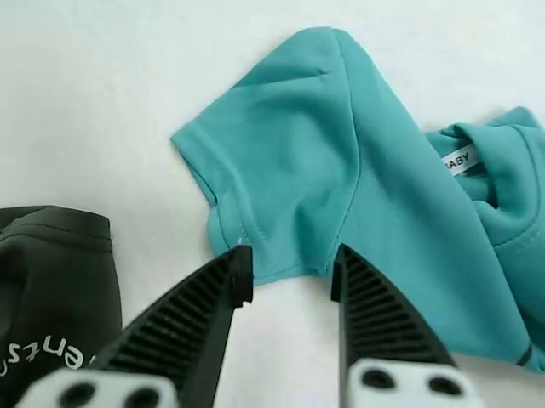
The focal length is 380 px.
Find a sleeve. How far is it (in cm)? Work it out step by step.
Pixel: (269, 152)
Edges: (248, 73), (322, 274)
Span in the image = sqrt((322 - 248)^2 + (274 - 73)^2) = 214 px
Actual span ≈ 11.1 cm
Depth = focal length * actual span / span in the image = 380 * 11.1 / 214 = 19.7 cm
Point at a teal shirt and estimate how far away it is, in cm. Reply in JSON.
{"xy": [309, 161], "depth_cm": 19.4}
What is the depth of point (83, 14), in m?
0.223
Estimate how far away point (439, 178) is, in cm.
17.2
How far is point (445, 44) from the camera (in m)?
0.189
